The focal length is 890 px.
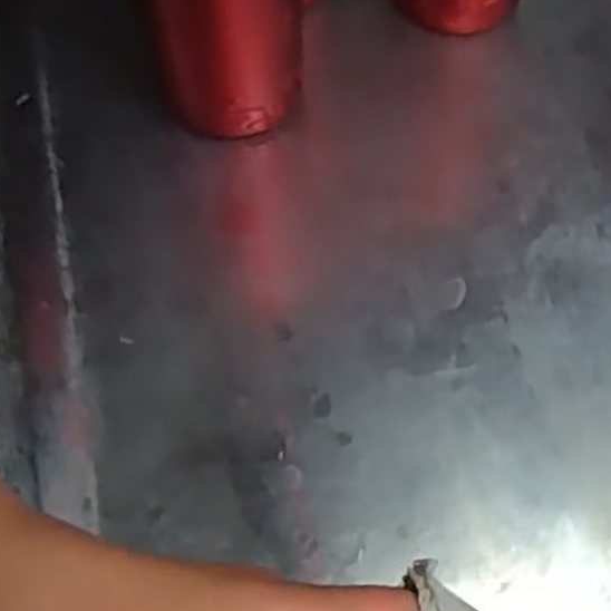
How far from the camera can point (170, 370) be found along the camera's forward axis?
0.405 meters

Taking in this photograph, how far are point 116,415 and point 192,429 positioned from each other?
0.034 m

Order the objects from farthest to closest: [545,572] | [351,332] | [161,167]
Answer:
[161,167]
[351,332]
[545,572]

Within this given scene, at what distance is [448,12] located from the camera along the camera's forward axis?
1.596ft

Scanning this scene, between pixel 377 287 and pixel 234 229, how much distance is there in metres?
0.079

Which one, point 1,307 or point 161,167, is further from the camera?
point 161,167

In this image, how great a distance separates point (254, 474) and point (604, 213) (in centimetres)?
21.8

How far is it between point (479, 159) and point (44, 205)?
220mm

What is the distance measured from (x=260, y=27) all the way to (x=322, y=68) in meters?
0.089

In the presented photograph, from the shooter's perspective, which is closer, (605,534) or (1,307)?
(605,534)

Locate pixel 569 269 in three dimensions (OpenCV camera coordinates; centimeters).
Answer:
(13.0, -1.8, 42.8)

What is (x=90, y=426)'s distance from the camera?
39.0cm

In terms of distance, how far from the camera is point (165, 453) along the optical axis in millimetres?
383

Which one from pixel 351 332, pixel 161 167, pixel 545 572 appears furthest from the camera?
pixel 161 167

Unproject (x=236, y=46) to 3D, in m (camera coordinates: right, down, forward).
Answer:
(-0.032, -0.122, 0.425)

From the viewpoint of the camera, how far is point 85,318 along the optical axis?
16.48 inches

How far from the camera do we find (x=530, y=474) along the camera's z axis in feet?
1.240

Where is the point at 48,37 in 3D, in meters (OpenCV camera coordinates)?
(-0.136, -0.143, 0.489)

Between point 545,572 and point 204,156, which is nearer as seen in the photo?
point 545,572

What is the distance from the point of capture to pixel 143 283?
16.93 inches

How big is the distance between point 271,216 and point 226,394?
0.100 m

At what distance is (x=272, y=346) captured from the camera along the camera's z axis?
40.9 centimetres

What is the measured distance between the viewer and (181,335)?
41.7cm
